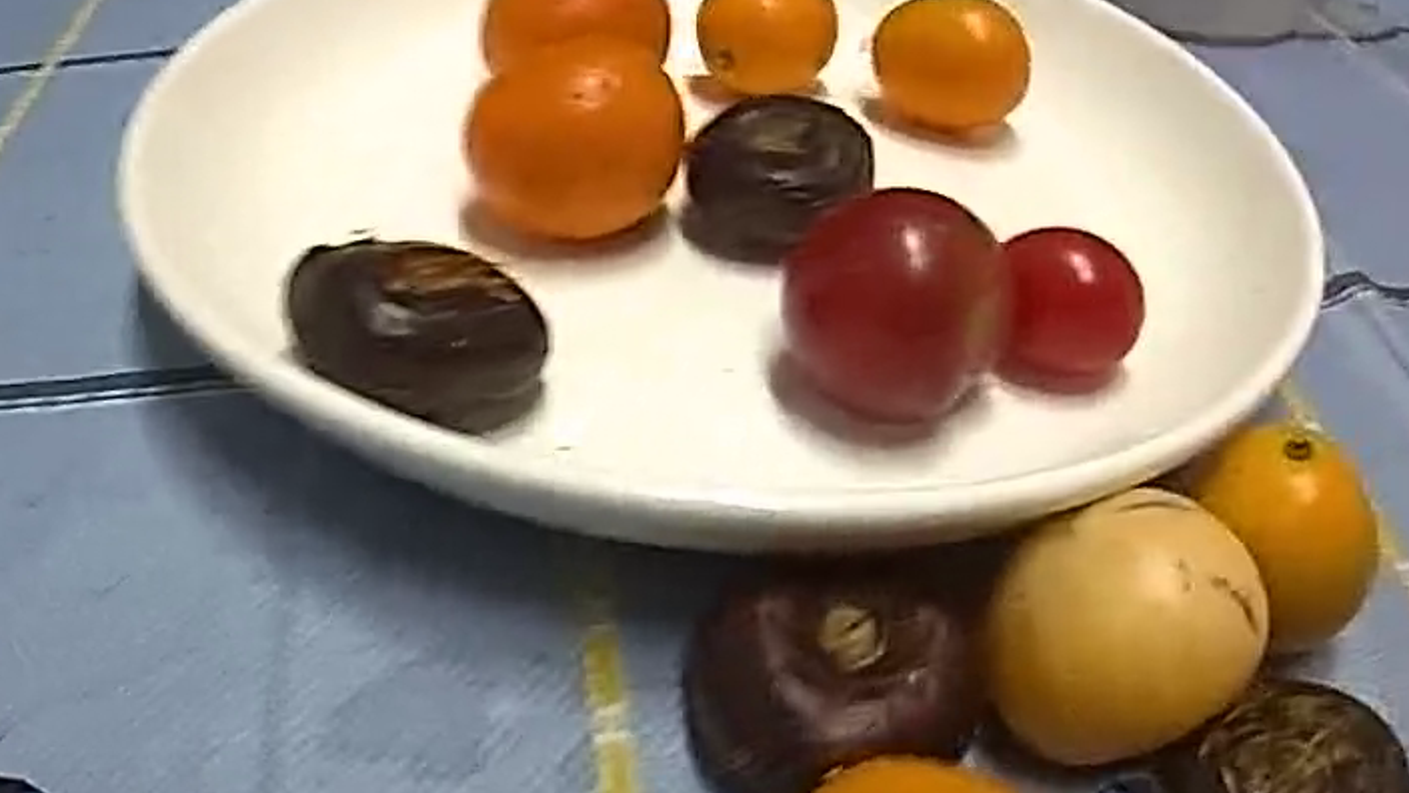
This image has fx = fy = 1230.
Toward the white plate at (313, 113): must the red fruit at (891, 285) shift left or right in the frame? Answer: left
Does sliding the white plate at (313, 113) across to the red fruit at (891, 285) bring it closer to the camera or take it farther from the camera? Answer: closer
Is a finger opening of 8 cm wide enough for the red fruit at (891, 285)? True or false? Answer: true
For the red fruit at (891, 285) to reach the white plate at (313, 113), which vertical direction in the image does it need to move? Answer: up
